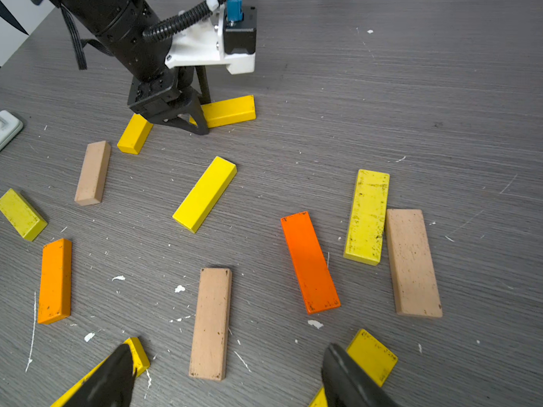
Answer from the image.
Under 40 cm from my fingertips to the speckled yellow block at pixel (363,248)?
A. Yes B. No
A

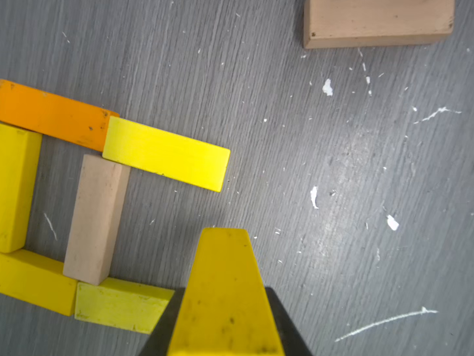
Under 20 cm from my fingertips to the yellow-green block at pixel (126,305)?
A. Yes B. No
A

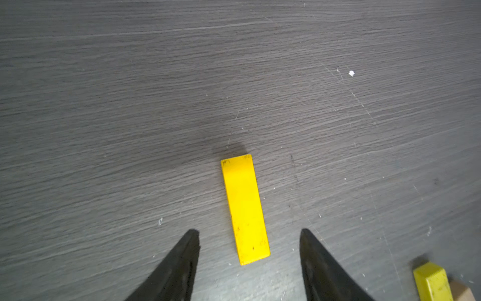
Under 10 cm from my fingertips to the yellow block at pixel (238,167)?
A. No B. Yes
B

